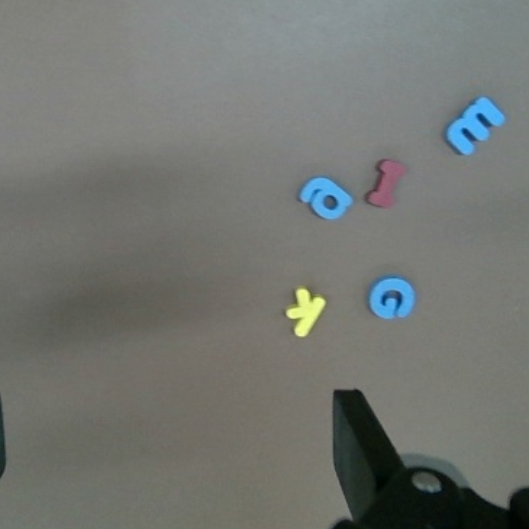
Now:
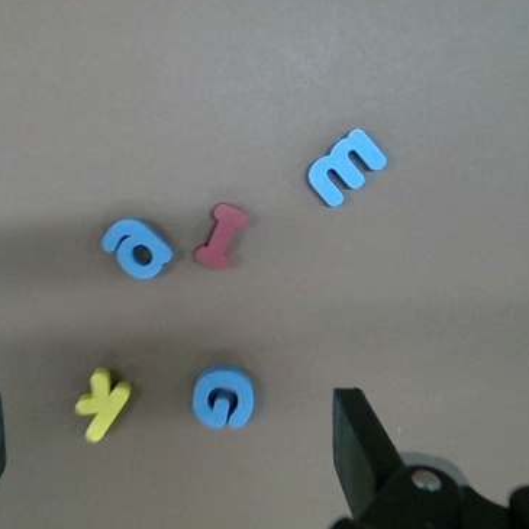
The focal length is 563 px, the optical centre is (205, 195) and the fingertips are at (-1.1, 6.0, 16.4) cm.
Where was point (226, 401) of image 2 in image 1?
[394, 299]
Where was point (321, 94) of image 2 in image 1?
[452, 72]
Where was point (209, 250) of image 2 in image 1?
[377, 194]
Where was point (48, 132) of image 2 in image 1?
[254, 119]
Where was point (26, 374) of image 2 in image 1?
[248, 293]
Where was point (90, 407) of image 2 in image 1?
[297, 313]
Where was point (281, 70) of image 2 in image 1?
[421, 57]
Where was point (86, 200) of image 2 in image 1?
[285, 166]
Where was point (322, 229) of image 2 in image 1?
[458, 173]
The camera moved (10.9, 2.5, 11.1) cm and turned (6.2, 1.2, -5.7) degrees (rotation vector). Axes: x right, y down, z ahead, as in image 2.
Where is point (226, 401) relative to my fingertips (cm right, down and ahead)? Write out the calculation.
Same point in image 1: (394, 299)
Lens distortion: small
With the camera's turn undone = (394, 299) rotated by (-6.2, -1.2, 5.7) degrees = (372, 381)
Shift in x = 372 - 226 = 146 px
Pixels from centre = 372 - 205 = 167 px
Depth = (focal length · move right - pixels from centre · move ahead) / shift = (563 · 10.9 - 167 · 11.1) / 146 = (6136.7 - 1853.7) / 146 = 4283 / 146 = 29.3 cm
Right of the camera = (x - centre x) · depth / focal length = (226 - 205) · 29.3 / 563 = 1.1 cm
Down from the camera = (y - centre y) · depth / focal length = (401 - 195) · 29.3 / 563 = 10.7 cm
From the fingertips = (right, down, depth) - fingertips = (1.1, 10.7, 29.3) - (-1.1, 6.0, 16.4) = (2.2, 4.7, 12.9) cm
If I closed now, would that point be between the fingertips? no
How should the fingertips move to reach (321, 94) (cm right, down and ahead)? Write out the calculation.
Same point in image 1: (452, 72)
Lens distortion: small
With the camera's turn undone = (452, 72) rotated by (-6.2, -1.2, 5.7) degrees = (442, 159)
Shift in x = 442 - 321 = 121 px
Pixels from centre = 442 - 205 = 237 px
Depth = (focal length · move right - pixels from centre · move ahead) / shift = (563 · 10.9 - 237 · 11.1) / 121 = (6136.7 - 2630.7) / 121 = 3506 / 121 = 29.0 cm
Right of the camera = (x - centre x) · depth / focal length = (321 - 205) · 29.0 / 563 = 6.0 cm
Down from the camera = (y - centre y) · depth / focal length = (94 - 195) · 29.0 / 563 = -5.2 cm
From the fingertips = (right, down, depth) - fingertips = (6.0, -5.2, 29.0) - (-1.1, 6.0, 16.4) = (7.1, -11.2, 12.6) cm
If I closed now, would that point be between the fingertips? no
